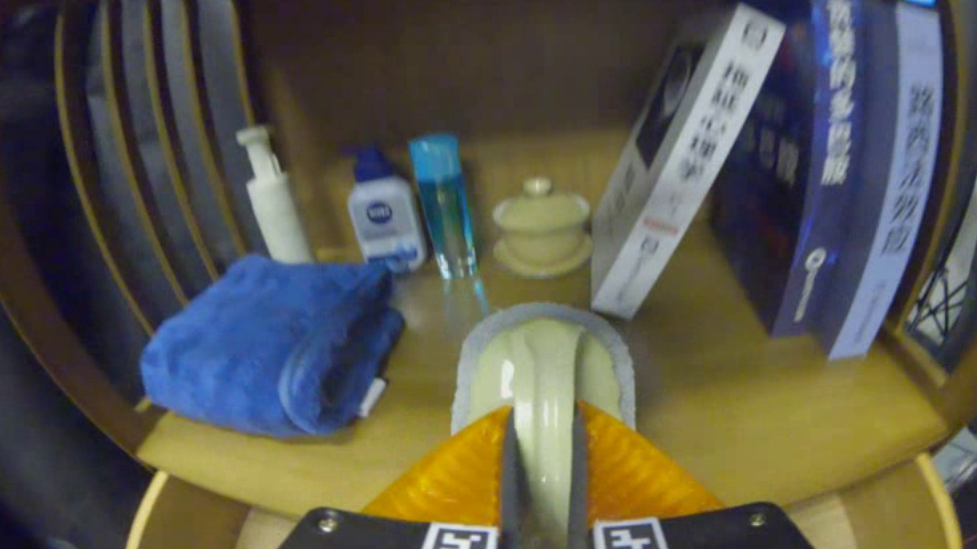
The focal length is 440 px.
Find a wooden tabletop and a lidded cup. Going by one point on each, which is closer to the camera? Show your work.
Wooden tabletop: pixel (746, 398), depth: about 22.7 cm
Lidded cup: pixel (541, 229), depth: about 34.1 cm
Comparison: 22.7 < 34.1
Closer: wooden tabletop
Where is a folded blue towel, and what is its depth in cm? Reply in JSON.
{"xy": [269, 346], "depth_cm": 21.1}
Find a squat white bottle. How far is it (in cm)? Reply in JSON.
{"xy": [386, 212], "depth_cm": 37.4}
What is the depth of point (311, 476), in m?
0.189
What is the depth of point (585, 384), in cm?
15.5
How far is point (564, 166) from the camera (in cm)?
43.2
